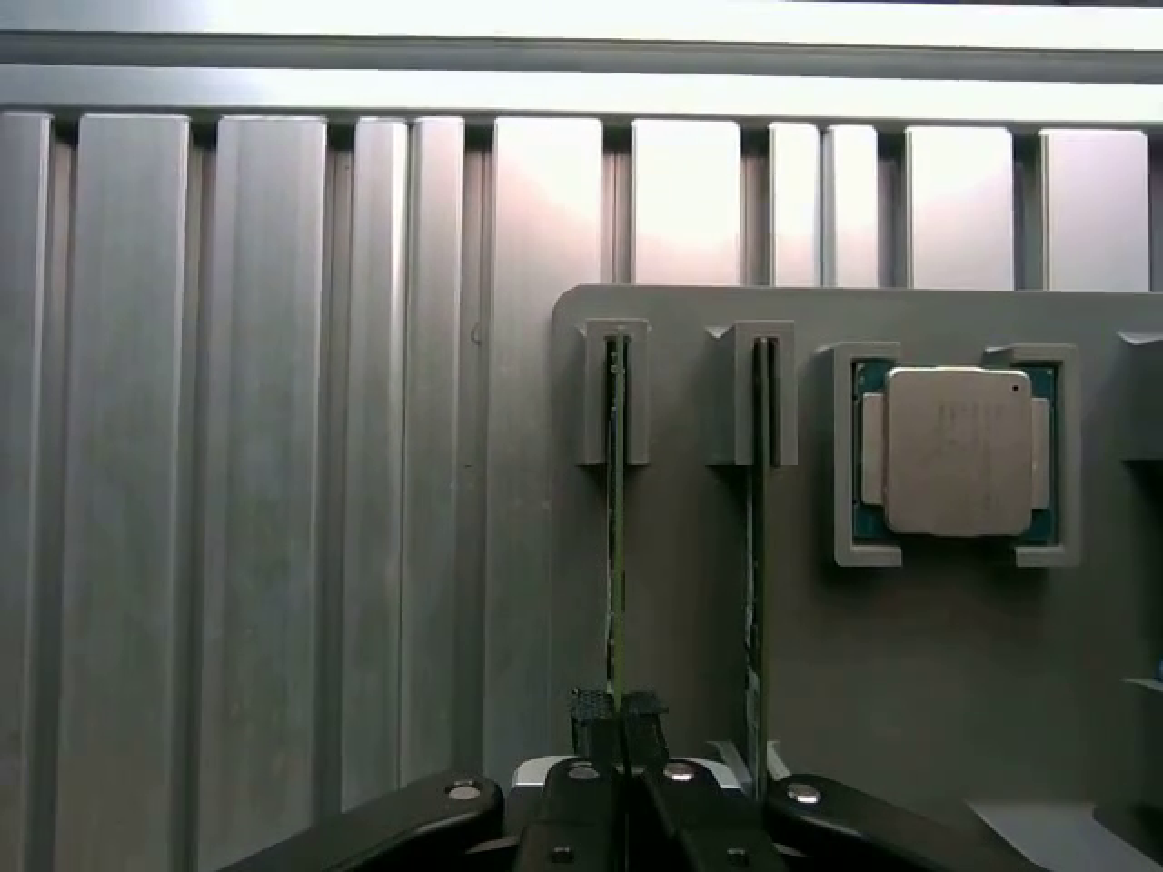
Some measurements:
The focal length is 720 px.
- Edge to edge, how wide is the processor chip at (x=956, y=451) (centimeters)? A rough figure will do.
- 4 cm
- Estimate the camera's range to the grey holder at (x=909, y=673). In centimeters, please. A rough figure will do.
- 19 cm
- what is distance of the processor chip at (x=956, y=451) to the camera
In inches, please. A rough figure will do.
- 7 in
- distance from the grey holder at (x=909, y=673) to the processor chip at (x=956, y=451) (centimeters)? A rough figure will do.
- 6 cm
